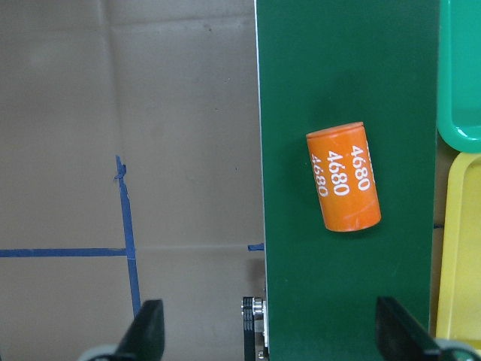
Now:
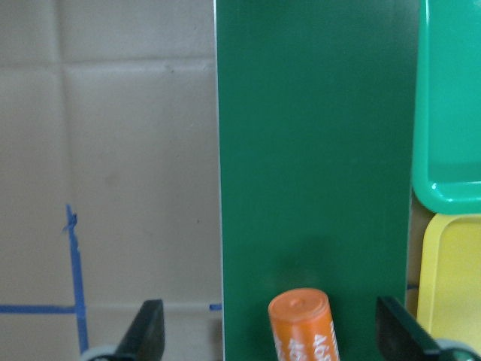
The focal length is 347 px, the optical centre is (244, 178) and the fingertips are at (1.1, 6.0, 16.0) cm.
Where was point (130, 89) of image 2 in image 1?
[171, 48]
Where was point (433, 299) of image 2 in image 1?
[458, 237]
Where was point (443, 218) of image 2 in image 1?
[466, 157]
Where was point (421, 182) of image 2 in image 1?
[445, 123]
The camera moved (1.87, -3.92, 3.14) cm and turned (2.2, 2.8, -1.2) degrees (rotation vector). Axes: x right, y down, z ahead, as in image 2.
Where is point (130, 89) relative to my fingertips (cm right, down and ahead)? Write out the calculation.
In image 1: (171, 48)
Lens distortion: small
Without the rotation = (171, 48) rotated by (-2.2, -2.8, 1.2) degrees = (157, 60)
Disparity in y = 60 − 89 = -29 px
Pixels from centre = 60 − 178 = -118 px
Depth = (focal length × move down − pixels from centre × move ahead) / disparity = (347 × (-3.92) − (-118) × 3.14) / (-29) = (-1360.24 − (-370.52)) / (-29) = -989.72 / (-29) = 34.1 cm
Right of the camera = (x − centre x) × depth / focal length = (130 − 244) × 34.1 / 347 = -11.2 cm
Down from the camera = (y − centre y) × depth / focal length = (89 − 178) × 34.1 / 347 = -8.7 cm
From the fingertips = (right, down, depth) − fingertips = (-11.2, -8.7, 34.1) − (1.1, 6.0, 16.0) = (-12.3, -14.7, 18.1) cm
Would closing now pinch that exact spot? no
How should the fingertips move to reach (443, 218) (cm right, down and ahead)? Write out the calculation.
In image 1: (466, 157)
Lens distortion: small
Without the rotation = (466, 157) rotated by (-2.2, -2.8, 1.2) degrees = (443, 175)
Disparity in y = 175 − 218 = -43 px
Pixels from centre = 175 − 178 = -3 px
Depth = (focal length × move down − pixels from centre × move ahead) / disparity = (347 × (-3.92) − (-3) × 3.14) / (-43) = (-1360.24 − (-9.42)) / (-43) = -1350.82 / (-43) = 31.4 cm
Right of the camera = (x − centre x) × depth / focal length = (443 − 244) × 31.4 / 347 = 18.0 cm
Down from the camera = (y − centre y) × depth / focal length = (218 − 178) × 31.4 / 347 = 3.6 cm
From the fingertips = (right, down, depth) − fingertips = (18.0, 3.6, 31.4) − (1.1, 6.0, 16.0) = (16.9, -2.4, 15.4) cm
Would closing now pinch that exact spot? no
